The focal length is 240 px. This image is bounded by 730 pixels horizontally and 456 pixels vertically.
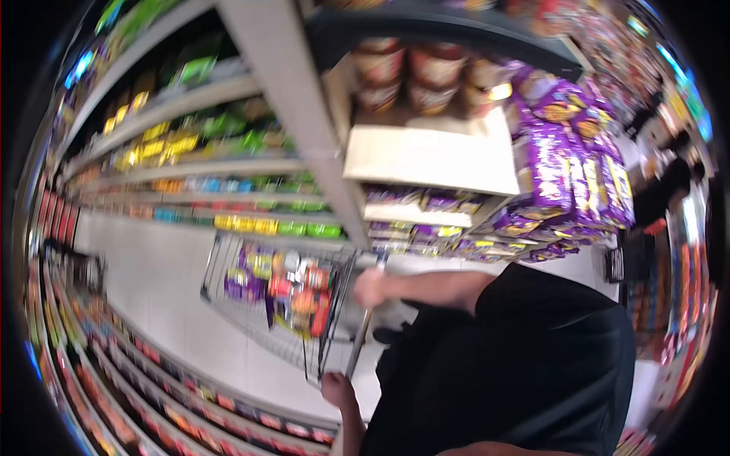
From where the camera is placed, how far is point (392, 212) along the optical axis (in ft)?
2.780

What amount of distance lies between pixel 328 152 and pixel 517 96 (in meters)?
0.517

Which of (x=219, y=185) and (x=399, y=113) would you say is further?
(x=219, y=185)

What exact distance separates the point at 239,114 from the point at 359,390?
109.5 cm

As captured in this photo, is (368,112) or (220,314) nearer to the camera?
(368,112)

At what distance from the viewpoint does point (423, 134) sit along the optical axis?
0.553 m

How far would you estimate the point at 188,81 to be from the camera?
308 millimetres

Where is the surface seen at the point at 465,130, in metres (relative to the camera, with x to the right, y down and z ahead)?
(0.266, -0.273, 0.561)

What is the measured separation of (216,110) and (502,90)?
70.6cm

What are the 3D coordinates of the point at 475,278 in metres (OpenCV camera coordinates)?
(0.193, 0.086, 0.382)

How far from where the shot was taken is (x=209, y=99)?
1.178ft

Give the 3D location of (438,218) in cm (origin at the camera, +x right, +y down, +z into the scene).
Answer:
(26.0, -4.3, 84.0)

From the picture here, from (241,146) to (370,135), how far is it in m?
0.365

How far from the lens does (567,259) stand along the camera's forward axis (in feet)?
2.781

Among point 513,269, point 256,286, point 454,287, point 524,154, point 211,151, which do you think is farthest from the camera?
point 256,286

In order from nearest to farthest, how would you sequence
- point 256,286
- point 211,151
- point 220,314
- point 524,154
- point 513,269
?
point 513,269 → point 524,154 → point 211,151 → point 220,314 → point 256,286

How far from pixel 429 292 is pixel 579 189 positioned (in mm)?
477

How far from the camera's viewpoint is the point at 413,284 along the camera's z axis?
541mm

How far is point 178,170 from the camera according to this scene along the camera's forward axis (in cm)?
70.6

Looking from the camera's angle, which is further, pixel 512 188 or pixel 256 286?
pixel 256 286

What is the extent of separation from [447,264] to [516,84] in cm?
127.2

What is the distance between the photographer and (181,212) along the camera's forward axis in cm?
130.8

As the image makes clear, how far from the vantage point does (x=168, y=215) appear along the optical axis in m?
1.354
